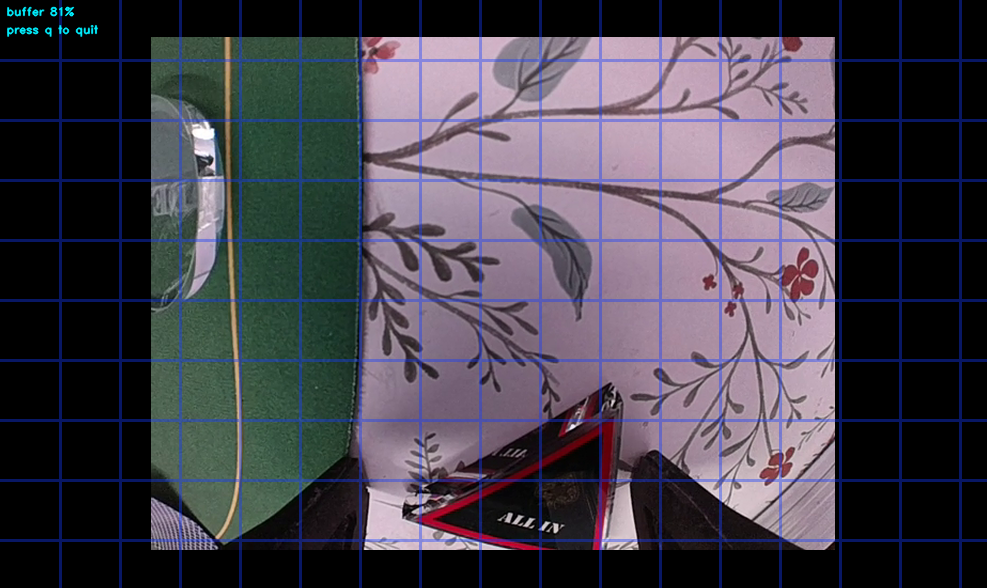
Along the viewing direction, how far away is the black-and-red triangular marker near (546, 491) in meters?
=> 0.086 m
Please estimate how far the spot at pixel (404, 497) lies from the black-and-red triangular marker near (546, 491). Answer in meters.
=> 0.043 m
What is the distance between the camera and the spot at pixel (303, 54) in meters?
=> 0.063 m
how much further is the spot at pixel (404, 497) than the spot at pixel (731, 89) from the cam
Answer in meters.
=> 0.029 m
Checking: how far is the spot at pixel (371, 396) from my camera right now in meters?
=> 0.086 m
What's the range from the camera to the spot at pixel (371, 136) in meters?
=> 0.070 m
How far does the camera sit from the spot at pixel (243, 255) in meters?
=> 0.075 m
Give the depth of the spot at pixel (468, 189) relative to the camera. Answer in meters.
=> 0.074 m
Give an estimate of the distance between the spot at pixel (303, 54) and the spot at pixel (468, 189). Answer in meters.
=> 0.052 m
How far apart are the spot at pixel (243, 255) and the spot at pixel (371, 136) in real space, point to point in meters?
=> 0.043 m
